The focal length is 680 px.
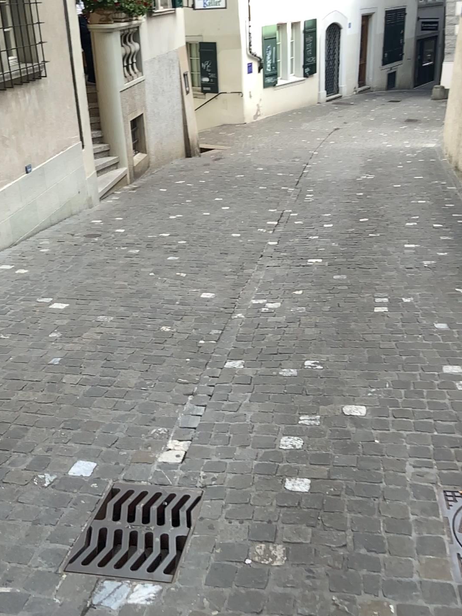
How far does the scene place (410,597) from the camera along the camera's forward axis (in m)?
2.08

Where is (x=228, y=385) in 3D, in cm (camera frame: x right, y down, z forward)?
(-2, 39, 350)

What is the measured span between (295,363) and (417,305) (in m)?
1.20

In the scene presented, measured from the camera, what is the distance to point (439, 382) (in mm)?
3429

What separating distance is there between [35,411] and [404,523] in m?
1.75

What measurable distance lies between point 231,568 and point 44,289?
3172 millimetres

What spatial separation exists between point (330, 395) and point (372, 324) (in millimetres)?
1001

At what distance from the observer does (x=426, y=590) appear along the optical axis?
6.92 feet

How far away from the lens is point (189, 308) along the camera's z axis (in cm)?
457

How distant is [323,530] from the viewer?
2.40m

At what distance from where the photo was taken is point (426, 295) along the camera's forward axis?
464cm

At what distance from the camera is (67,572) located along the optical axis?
88.5 inches

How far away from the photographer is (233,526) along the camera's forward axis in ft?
8.04

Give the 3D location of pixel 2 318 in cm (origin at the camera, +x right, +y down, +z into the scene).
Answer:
(-147, 7, 442)

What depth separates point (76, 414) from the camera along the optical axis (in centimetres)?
322

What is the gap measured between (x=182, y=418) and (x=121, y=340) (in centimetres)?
102

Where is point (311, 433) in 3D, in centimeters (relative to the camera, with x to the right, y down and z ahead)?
(35, 55, 301)
